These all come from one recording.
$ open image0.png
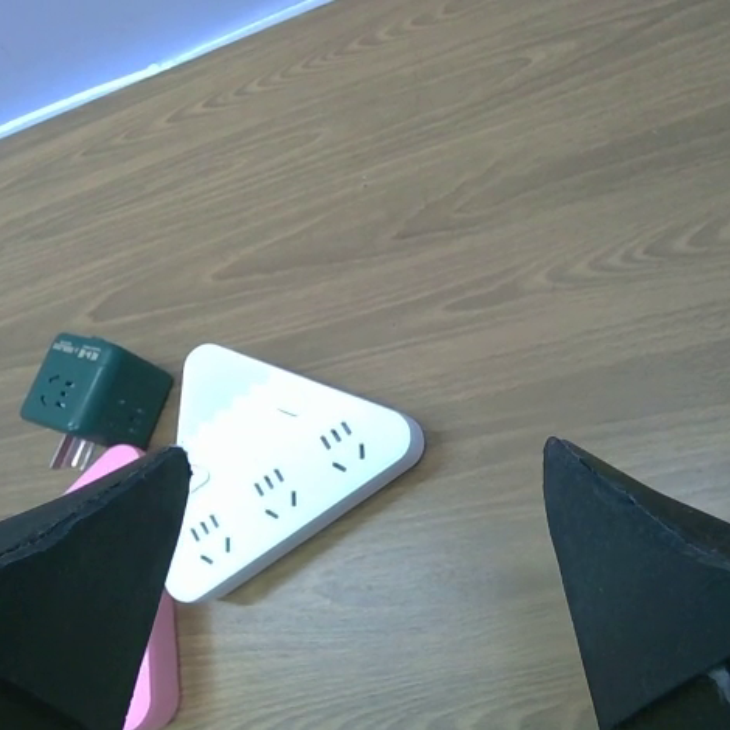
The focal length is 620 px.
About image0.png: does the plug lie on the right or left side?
Left

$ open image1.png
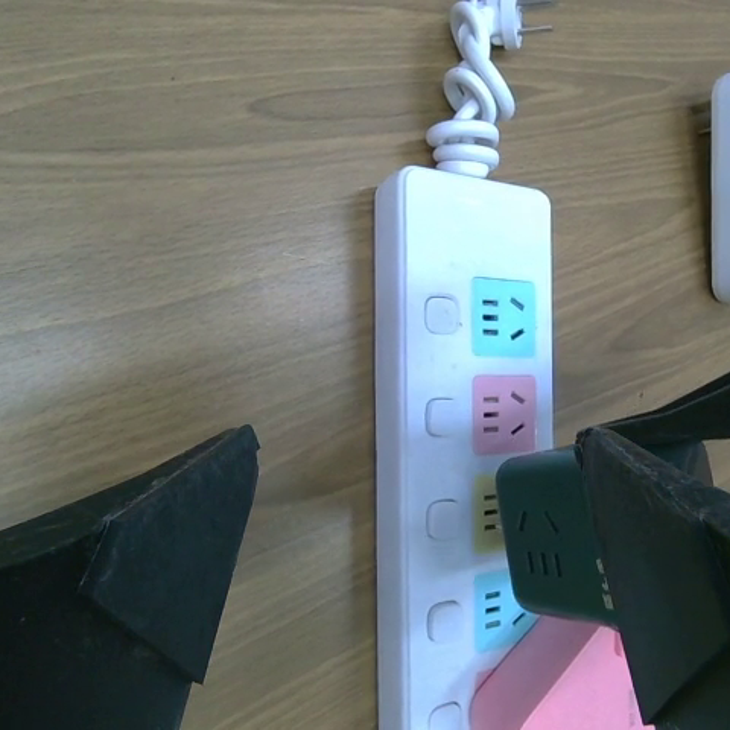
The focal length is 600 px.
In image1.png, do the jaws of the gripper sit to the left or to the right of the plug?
Left

